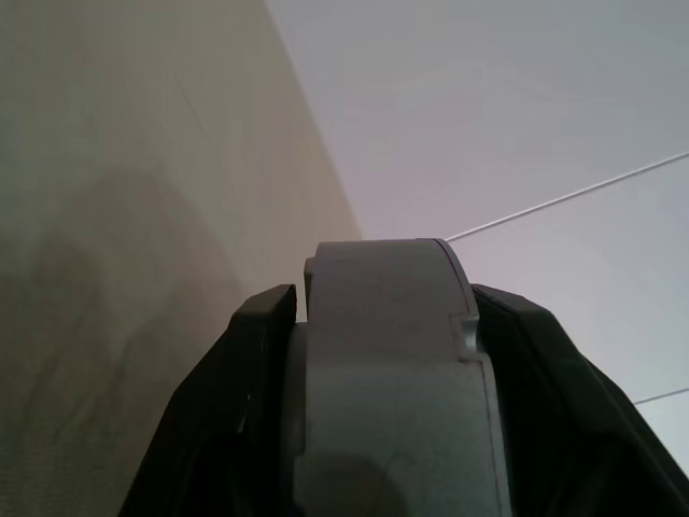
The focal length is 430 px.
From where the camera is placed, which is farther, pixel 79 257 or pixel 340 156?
pixel 340 156

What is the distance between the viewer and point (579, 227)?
1.986 feet

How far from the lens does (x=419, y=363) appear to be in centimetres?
6.4

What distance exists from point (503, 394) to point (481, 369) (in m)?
0.012

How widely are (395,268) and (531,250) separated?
599mm

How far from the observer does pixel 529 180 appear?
0.581m

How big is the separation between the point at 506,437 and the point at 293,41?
0.557m

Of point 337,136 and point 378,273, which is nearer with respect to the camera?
point 378,273

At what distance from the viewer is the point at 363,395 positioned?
2.42 inches

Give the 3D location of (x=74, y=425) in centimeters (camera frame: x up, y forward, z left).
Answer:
(-3.3, 8.4, 5.4)

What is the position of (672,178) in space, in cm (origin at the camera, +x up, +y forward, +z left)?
(11.9, 57.4, -46.3)

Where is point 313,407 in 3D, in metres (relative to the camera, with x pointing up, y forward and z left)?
(-0.021, 0.062, 0.004)

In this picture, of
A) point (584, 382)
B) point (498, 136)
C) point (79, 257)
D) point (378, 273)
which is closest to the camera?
point (584, 382)

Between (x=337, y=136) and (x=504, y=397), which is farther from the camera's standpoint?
(x=337, y=136)

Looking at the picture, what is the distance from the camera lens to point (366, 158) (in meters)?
0.573

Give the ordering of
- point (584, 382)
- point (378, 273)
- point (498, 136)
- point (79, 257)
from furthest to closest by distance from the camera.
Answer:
point (498, 136), point (79, 257), point (378, 273), point (584, 382)

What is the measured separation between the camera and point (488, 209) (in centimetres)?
59.6

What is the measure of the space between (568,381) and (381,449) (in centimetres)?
2.9

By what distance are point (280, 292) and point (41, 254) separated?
0.054m

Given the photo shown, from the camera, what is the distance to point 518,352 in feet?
0.225

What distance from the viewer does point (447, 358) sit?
0.215 feet

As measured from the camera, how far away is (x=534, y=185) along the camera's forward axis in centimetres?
58.3

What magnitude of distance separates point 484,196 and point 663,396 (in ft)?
1.600
